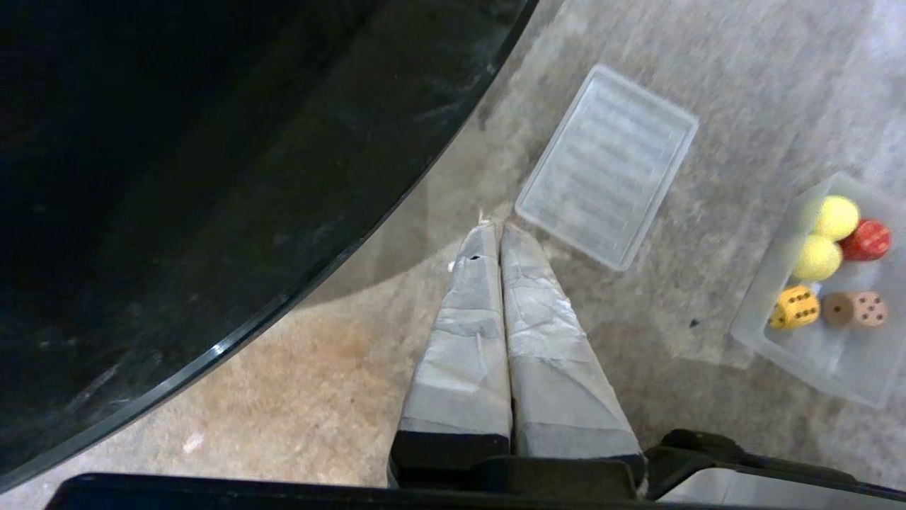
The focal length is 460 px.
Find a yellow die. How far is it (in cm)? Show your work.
Location: (797, 309)
Opposite edges: (774, 307), (819, 307)
Apparent size = 819 - 774 = 45 px
Real size ≈ 5.8 cm
Depth = focal length · real size / apparent size = 460 · 5.8 / 45 = 59.3 cm
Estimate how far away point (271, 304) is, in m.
0.191
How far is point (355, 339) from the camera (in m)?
0.617
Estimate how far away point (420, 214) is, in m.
0.653
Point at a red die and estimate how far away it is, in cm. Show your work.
Location: (866, 243)
Opposite edges: (864, 219), (864, 261)
Apparent size = 261 - 219 = 42 px
Real size ≈ 5.9 cm
Depth = focal length · real size / apparent size = 460 · 5.9 / 42 = 64.6 cm
